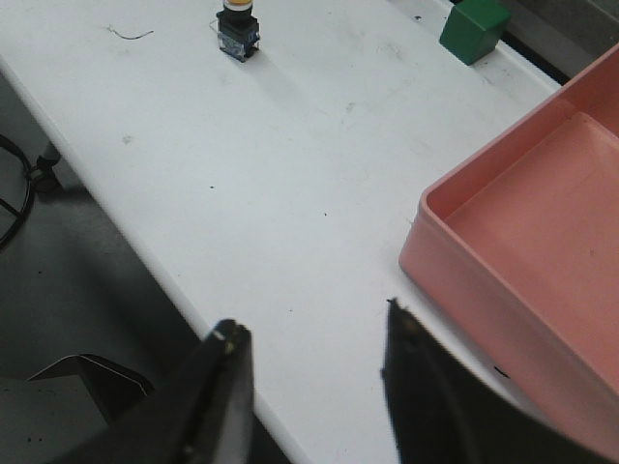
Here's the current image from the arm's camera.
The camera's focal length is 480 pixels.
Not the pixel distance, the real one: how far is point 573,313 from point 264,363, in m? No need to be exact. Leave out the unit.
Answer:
0.26
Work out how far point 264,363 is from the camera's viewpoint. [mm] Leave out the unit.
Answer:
366
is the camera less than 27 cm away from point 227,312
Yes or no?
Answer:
no
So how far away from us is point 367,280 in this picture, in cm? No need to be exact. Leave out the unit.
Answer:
41
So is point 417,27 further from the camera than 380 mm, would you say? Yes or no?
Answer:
yes
